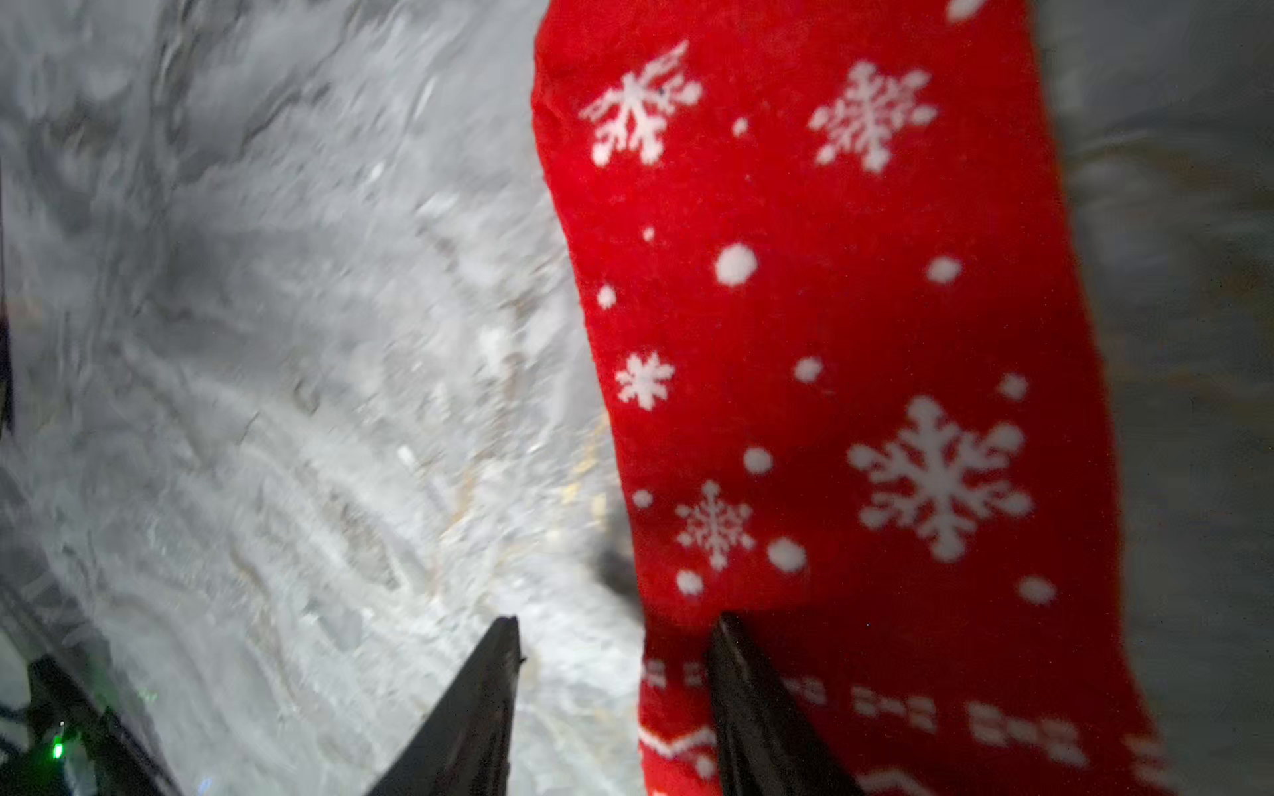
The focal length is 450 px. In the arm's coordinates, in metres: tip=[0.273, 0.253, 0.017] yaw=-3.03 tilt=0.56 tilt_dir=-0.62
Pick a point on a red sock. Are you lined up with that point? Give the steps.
Red sock: at (803, 170)
Going straight down, the gripper lands at: (635, 630)
Gap right in the image ≈ 0.032 m
Gap up in the image ≈ 0.088 m
Image right, in the arm's axes = (cos(yaw), sin(yaw)) = (cos(-3.03), sin(-3.03)) = (-0.994, -0.111)
Image up, in the arm's axes = (-sin(yaw), cos(yaw)) = (0.111, -0.994)
Move = gap right · image right + gap up · image up = 0.032 · (-0.994, -0.111) + 0.088 · (0.111, -0.994) = (-0.022, -0.091) m
New position = tip + move = (0.273, 0.253) + (-0.022, -0.091) = (0.251, 0.162) m
Distance to move = √((-0.022)² + (-0.091)²) = 0.094 m
Lined up (within 0.02 m)? 0.094 ≥ 0.02, so no
